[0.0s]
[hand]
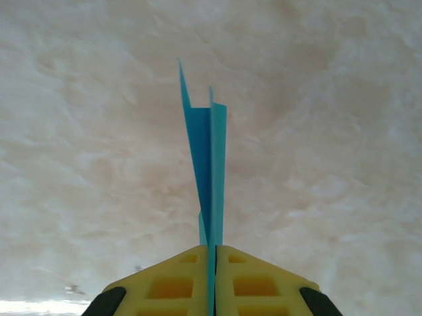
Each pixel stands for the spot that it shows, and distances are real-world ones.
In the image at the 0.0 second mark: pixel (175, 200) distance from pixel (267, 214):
9 centimeters
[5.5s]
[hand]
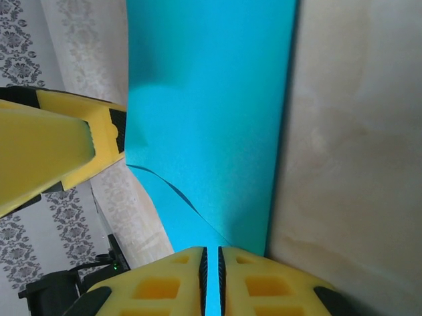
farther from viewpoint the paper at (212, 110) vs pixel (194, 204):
pixel (194, 204)
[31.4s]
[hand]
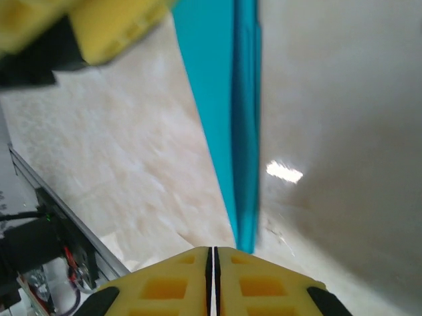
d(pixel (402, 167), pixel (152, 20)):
11 centimeters
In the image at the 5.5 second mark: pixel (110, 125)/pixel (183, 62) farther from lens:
pixel (110, 125)
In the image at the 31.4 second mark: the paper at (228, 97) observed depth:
11 centimeters
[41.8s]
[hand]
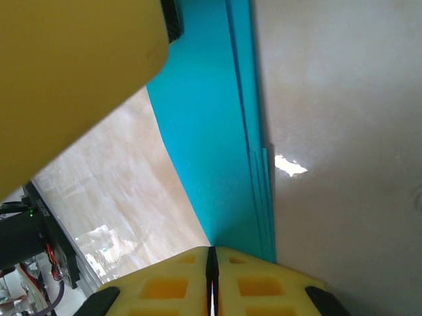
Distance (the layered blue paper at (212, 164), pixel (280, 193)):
2 centimeters
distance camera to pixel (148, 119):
11 centimeters
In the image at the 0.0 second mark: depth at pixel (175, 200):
23 centimeters
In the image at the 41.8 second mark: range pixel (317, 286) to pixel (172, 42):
8 centimeters
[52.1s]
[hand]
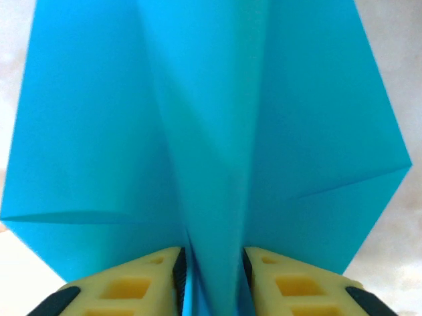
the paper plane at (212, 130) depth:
9 centimeters
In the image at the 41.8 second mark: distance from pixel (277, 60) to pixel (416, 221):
4 centimeters
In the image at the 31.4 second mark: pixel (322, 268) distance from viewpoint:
10 centimeters
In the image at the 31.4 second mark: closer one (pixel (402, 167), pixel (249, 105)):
pixel (402, 167)
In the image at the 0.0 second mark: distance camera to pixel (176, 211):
23 centimeters
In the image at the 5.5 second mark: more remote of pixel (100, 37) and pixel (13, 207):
pixel (100, 37)
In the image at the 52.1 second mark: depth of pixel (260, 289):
6 centimeters
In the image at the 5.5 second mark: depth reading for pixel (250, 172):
8 centimeters
